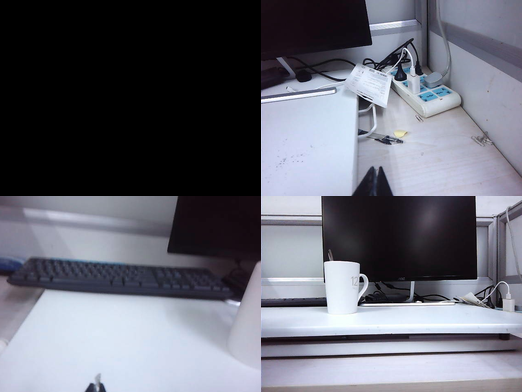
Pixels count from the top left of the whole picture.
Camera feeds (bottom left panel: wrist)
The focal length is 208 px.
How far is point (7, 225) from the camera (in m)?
0.581
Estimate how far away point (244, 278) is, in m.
0.465
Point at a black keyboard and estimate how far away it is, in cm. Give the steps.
Pixel: (118, 278)
Edge pixels: (16, 271), (228, 286)
Apparent size = √((228 − 16)² + (286 − 271)²) = 213 px
Physical size ≈ 43.5 cm
Distance from the camera = focal length × physical size / apparent size = 208 × 43.5 / 213 = 42.5 cm
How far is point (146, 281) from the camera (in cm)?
42.5
